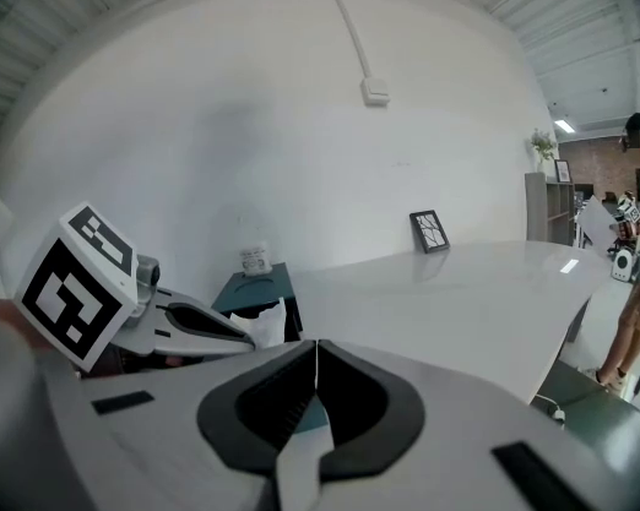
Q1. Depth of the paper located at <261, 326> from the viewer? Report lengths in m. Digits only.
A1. 0.19

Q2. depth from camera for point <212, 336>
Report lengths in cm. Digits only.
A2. 14

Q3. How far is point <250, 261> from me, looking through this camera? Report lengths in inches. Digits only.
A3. 17

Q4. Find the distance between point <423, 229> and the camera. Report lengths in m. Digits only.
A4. 0.61

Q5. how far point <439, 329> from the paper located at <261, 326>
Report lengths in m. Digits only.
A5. 0.26

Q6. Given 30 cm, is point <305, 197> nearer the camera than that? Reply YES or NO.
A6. NO

